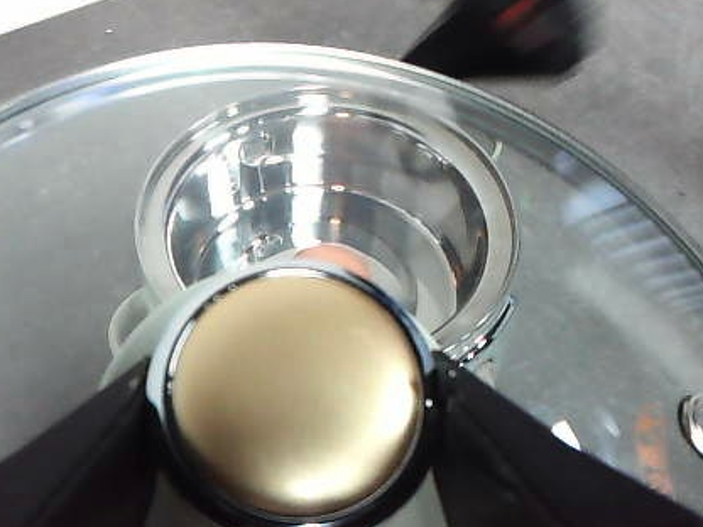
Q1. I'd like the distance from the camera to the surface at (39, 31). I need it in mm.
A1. ~802 mm

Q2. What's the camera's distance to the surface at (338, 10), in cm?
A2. ~83.6 cm

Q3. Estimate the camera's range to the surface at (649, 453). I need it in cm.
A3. ~54.3 cm

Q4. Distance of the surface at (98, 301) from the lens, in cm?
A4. ~59.7 cm

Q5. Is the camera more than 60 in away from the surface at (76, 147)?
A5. no

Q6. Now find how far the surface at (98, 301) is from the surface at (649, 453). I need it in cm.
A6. ~41.4 cm

